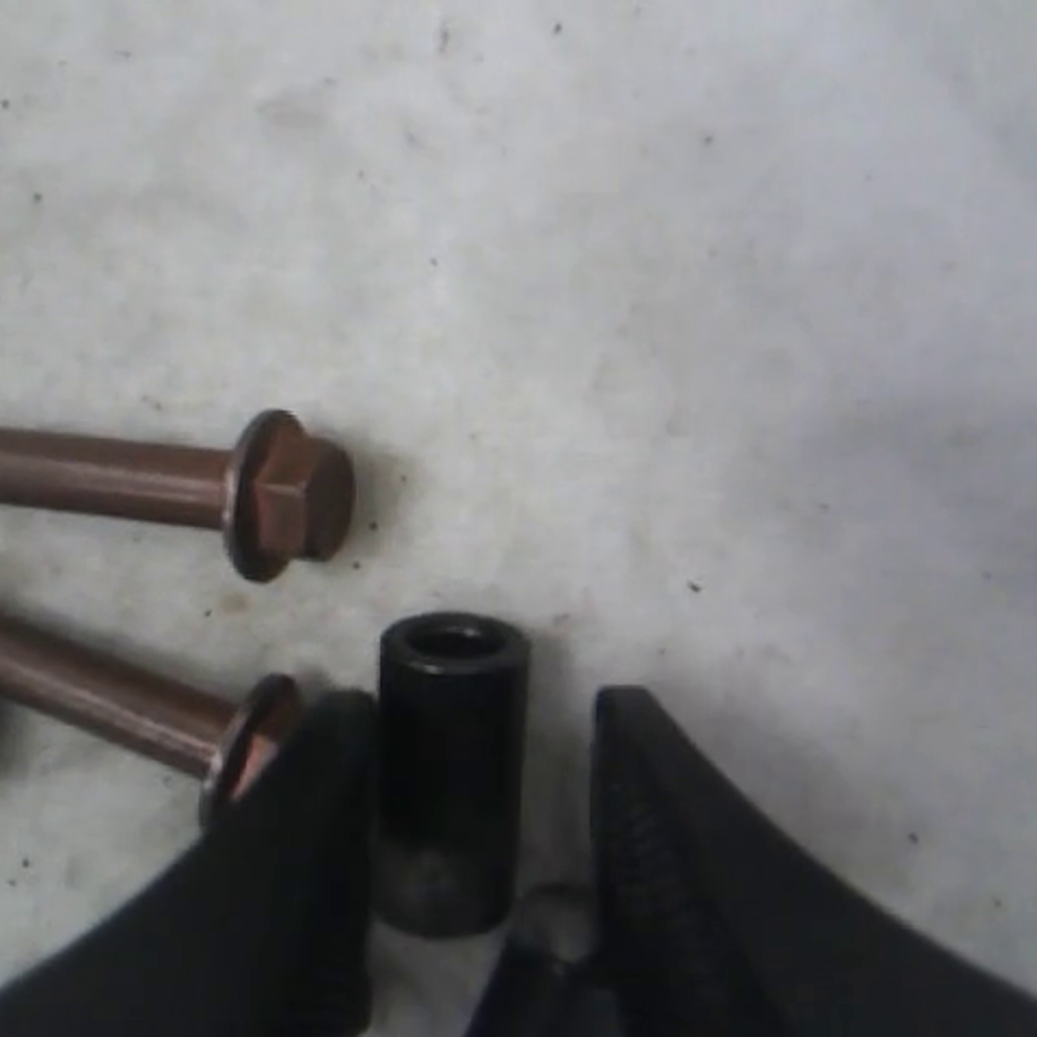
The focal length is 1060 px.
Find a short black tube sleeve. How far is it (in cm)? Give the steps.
Position in the image: (450, 759)
Opposite edges: (442, 937), (456, 613)
Span in the image = sqrt((456 - 442)^2 + (937 - 613)^2) = 324 px
Physical span ≈ 3.7 cm
Distance from the camera = focal length * physical span / span in the image = 1060 * 3.7 / 324 = 12.1 cm
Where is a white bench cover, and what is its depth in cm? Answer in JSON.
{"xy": [830, 322], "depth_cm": 11.9}
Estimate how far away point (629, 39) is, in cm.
11.8
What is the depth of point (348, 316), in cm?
12.8
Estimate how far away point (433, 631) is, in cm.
12.6
